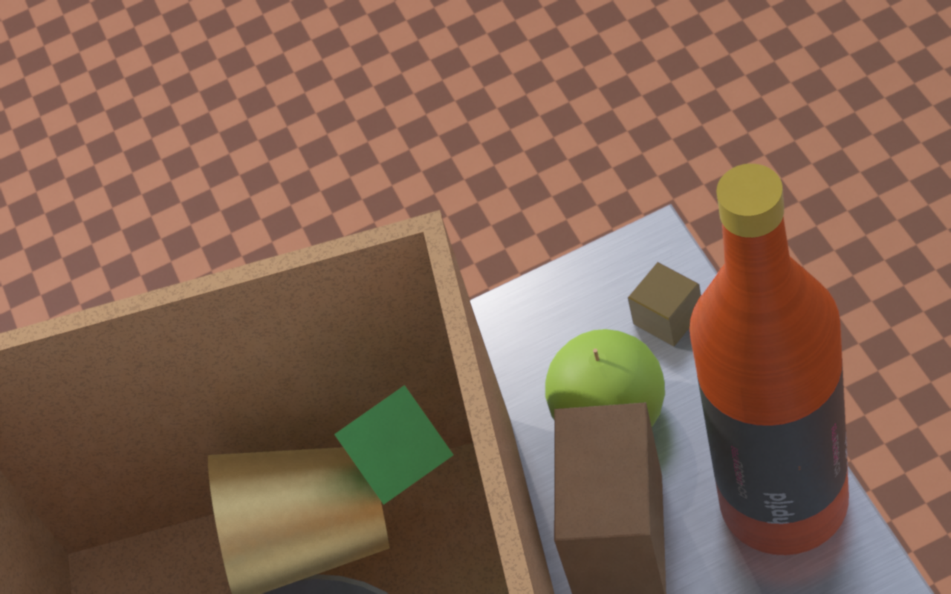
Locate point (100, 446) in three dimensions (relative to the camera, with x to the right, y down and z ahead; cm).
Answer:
(-21.7, 8.7, 108.3)

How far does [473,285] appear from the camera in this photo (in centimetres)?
225.7

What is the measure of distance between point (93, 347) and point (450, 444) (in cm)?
25.1

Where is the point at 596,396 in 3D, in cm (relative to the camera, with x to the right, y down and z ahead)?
(7.1, 5.8, 109.5)

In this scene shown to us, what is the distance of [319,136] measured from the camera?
2437 millimetres

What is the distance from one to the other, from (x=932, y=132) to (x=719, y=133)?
256 mm

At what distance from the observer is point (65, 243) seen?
241.6cm

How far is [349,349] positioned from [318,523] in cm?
10.0

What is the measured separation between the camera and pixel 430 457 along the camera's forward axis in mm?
998

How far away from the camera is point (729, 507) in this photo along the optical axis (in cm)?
106.8

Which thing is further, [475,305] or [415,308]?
[475,305]

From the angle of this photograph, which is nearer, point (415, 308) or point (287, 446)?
point (415, 308)

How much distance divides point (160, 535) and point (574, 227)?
1.180 metres

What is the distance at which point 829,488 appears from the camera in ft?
3.402

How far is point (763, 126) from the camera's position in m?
2.310

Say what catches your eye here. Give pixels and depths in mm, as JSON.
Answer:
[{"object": "cup", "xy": [291, 515], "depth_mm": 1029}, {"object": "cube", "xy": [664, 304], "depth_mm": 1157}]

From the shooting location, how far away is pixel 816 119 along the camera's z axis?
230.1 centimetres

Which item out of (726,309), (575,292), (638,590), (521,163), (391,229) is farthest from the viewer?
(521,163)
